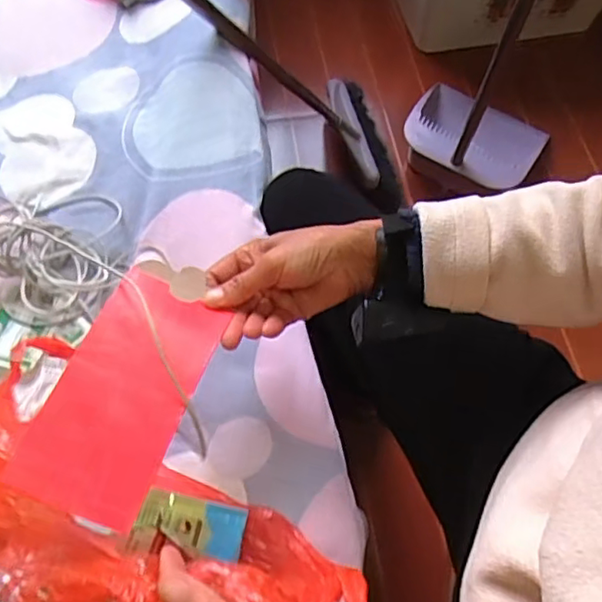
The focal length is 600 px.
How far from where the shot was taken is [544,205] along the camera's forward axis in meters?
0.421

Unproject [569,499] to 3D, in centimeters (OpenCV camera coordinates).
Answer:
(10.6, 7.7, 24.5)

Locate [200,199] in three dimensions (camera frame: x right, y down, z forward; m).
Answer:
(-0.096, -0.099, 0.578)

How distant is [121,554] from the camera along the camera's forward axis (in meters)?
0.371

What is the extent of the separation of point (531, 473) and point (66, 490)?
0.959ft

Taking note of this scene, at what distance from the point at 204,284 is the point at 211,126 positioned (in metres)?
0.232

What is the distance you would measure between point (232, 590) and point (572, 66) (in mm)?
1373

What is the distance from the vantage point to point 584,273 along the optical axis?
15.92 inches

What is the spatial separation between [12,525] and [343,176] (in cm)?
70.8

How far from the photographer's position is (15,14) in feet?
2.272

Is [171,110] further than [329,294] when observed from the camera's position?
Yes

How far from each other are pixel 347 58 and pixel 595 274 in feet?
3.023

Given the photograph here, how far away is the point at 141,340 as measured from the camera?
1.388 feet

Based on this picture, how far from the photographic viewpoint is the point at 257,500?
0.493m

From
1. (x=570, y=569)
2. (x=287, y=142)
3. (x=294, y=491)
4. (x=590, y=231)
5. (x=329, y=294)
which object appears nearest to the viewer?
(x=570, y=569)

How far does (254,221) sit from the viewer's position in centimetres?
58.4

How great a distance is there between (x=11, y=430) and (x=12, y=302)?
0.168 metres

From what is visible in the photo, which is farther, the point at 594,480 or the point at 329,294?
the point at 329,294

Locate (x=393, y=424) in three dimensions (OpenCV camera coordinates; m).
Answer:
(0.084, 0.107, 0.555)

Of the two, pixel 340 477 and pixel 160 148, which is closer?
pixel 340 477

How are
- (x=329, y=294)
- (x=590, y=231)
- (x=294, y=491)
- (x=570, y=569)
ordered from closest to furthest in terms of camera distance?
(x=570, y=569) → (x=590, y=231) → (x=329, y=294) → (x=294, y=491)

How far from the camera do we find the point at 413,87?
1.245 meters

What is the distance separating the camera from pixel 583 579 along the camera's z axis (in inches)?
8.70
